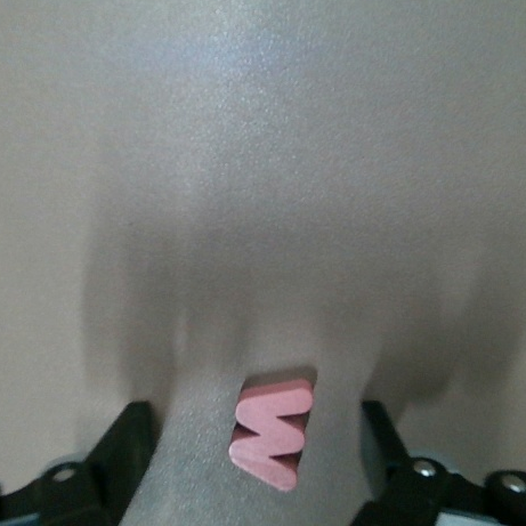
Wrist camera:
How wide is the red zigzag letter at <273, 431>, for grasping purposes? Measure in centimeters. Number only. 2.0
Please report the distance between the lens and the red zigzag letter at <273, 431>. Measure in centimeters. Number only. 14.1
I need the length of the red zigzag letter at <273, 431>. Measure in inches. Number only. 1.2
